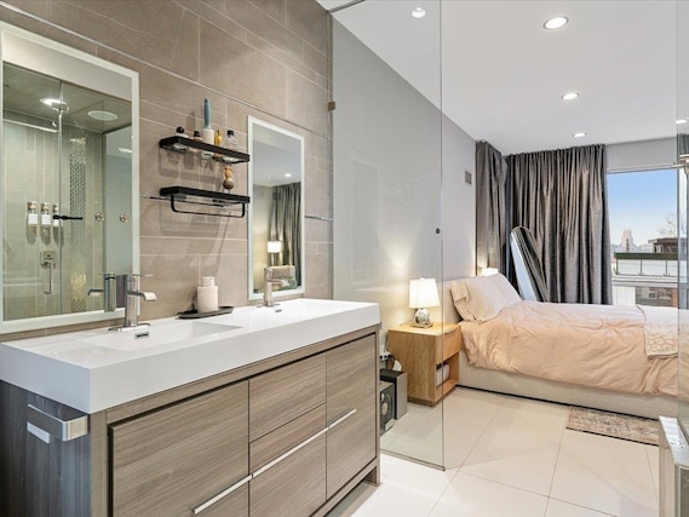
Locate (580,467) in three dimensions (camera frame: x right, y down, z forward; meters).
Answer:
(1.34, 1.19, 2.31)

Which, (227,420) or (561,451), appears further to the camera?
(561,451)

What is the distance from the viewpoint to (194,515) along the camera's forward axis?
3.69 feet

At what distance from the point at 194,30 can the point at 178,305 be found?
1.18m

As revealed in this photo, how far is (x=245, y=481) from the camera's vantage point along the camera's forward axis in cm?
128

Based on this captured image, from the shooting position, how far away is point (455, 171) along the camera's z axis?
4671 mm

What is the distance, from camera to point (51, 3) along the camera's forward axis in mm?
1270

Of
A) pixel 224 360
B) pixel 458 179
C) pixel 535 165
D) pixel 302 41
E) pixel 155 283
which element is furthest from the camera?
pixel 535 165

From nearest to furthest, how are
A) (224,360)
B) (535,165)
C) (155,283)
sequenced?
1. (224,360)
2. (155,283)
3. (535,165)

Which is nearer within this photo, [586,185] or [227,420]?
[227,420]

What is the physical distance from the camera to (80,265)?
1.34 meters

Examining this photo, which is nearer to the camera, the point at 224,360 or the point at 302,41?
the point at 224,360

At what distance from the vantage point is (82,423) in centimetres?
88

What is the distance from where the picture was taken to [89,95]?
1370mm

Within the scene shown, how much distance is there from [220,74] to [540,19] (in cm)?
206

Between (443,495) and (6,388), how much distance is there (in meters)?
1.90

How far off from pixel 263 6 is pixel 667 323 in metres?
3.55

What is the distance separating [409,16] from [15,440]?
271 cm

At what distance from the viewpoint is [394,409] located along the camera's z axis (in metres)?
2.52

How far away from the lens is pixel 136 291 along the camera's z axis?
1.41 meters

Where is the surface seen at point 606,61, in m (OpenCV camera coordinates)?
(2.00, -1.51, 3.13)

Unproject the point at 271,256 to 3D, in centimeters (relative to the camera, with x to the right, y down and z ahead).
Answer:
(-38, -1, 212)

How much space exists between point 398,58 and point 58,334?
2403mm
